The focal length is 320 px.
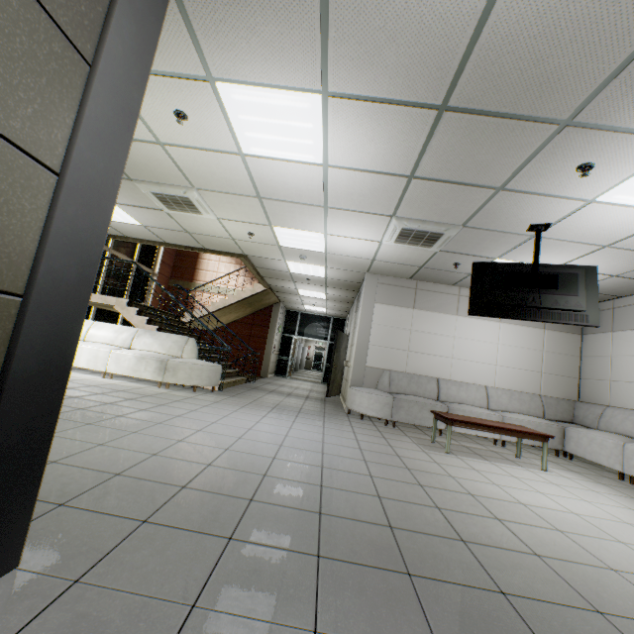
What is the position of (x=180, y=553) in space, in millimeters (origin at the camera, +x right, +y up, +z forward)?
(-681, -1182, 1586)

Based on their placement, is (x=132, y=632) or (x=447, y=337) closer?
(x=132, y=632)

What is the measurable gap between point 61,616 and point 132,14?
251 centimetres

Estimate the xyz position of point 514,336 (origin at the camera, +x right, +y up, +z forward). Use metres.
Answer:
(4.55, -0.44, 7.30)

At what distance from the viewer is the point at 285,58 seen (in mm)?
2449

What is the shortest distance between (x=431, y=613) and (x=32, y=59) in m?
2.75

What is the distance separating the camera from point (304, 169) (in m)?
3.85

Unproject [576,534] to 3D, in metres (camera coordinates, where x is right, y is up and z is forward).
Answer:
(2.14, -1.79, 2.61)

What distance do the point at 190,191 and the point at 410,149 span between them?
330cm

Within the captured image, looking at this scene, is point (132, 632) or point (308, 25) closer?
point (132, 632)

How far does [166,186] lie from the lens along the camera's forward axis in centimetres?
482

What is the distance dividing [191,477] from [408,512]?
5.65 feet

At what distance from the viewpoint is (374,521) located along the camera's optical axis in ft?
7.40

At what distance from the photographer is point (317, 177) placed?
13.0ft

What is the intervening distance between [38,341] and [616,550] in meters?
4.00

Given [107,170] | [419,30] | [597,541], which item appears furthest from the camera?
[597,541]

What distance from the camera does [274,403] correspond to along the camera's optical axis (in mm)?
6781

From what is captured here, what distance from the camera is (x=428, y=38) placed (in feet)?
6.98

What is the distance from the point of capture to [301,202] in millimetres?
4676

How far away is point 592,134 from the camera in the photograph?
2.66 meters

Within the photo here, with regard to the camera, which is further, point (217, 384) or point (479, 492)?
point (217, 384)

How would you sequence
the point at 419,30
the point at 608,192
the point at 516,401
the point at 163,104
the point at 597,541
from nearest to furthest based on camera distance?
the point at 419,30, the point at 597,541, the point at 163,104, the point at 608,192, the point at 516,401

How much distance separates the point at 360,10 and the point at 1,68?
2.01 meters
